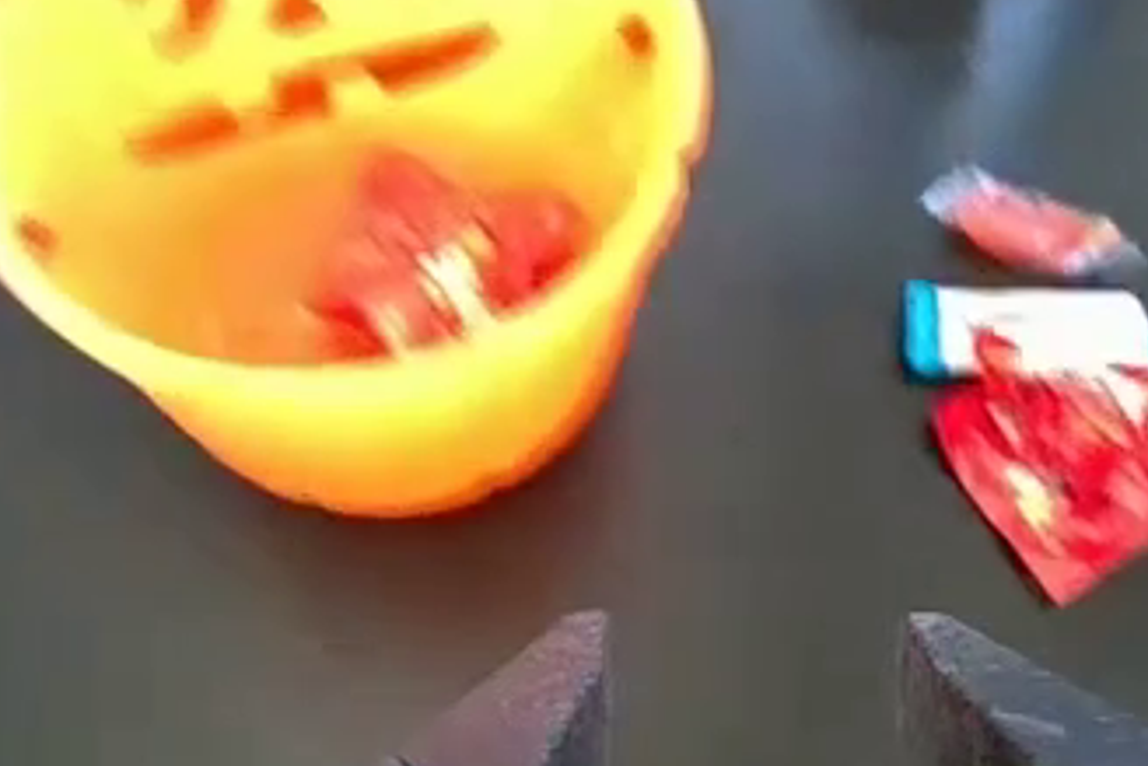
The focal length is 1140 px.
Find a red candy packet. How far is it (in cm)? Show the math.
Location: (1058, 239)
Opposite edges: (925, 190), (1127, 269)
Size in pixels = sqrt((1127 - 925)^2 + (269 - 190)^2) = 217 px
Actual size: about 8.0 cm
Depth = focal length * actual size / size in pixels = 1140 * 8.0 / 217 = 42.0 cm
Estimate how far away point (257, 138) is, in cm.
37.5
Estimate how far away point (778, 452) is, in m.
0.38
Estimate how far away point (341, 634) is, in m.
0.35
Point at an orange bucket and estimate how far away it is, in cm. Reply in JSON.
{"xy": [257, 5], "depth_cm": 33.8}
